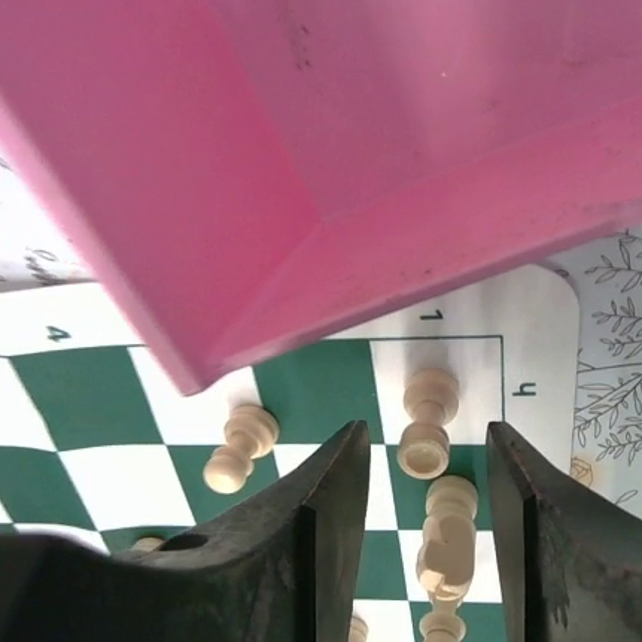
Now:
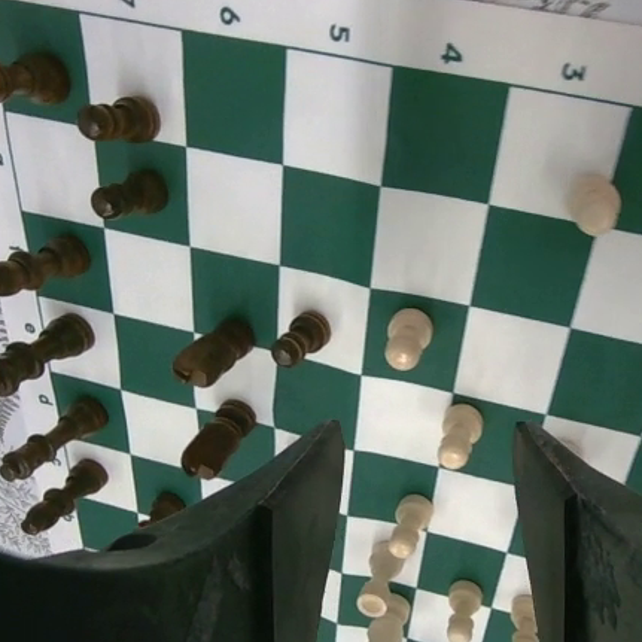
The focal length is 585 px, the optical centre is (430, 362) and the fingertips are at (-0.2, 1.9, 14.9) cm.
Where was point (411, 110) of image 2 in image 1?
[50, 386]
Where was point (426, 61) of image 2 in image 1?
[38, 345]
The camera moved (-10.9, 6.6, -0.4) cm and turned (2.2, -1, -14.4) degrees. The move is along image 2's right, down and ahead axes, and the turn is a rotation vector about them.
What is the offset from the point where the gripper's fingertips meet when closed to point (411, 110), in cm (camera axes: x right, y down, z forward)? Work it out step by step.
Same point in image 1: (50, 386)
Lens distortion: small
Without the rotation = (50, 386) rotated by (-2.2, 1, 14.4) degrees = (68, 315)
Shift in x = 68 - 411 = -343 px
Pixels from centre = 68 - 430 = -362 px
Depth = (focal length * move right - pixels from centre * move ahead) / shift = (585 * (-10.9) - (-362) * (-0.4)) / (-343) = (-6376.5 - 144.8) / (-343) = -6521.3 / (-343) = 19.0 cm
Right of the camera = (x - centre x) * depth / focal length = (411 - 430) * 19.0 / 585 = -0.6 cm
Down from the camera = (y - centre y) * depth / focal length = (110 - 362) * 19.0 / 585 = -8.2 cm
From the fingertips = (right, down, depth) - fingertips = (-0.6, -8.2, 19.0) - (-0.2, 1.9, 14.9) = (-0.4, -10.1, 4.1) cm
Between the fingers? no
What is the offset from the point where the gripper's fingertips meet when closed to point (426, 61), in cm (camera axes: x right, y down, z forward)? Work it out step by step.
Same point in image 1: (38, 345)
Lens distortion: small
Without the rotation = (38, 345) rotated by (-2.2, 1, 14.4) degrees = (67, 273)
Shift in x = 67 - 426 = -359 px
Pixels from centre = 67 - 430 = -363 px
Depth = (focal length * move right - pixels from centre * move ahead) / shift = (585 * (-10.9) - (-363) * (-0.4)) / (-359) = (-6376.5 - 145.2) / (-359) = -6521.7 / (-359) = 18.2 cm
Right of the camera = (x - centre x) * depth / focal length = (426 - 430) * 18.2 / 585 = -0.1 cm
Down from the camera = (y - centre y) * depth / focal length = (61 - 362) * 18.2 / 585 = -9.4 cm
From the fingertips = (right, down, depth) - fingertips = (-0.1, -9.4, 18.2) - (-0.2, 1.9, 14.9) = (0.1, -11.3, 3.3) cm
Between the fingers? no
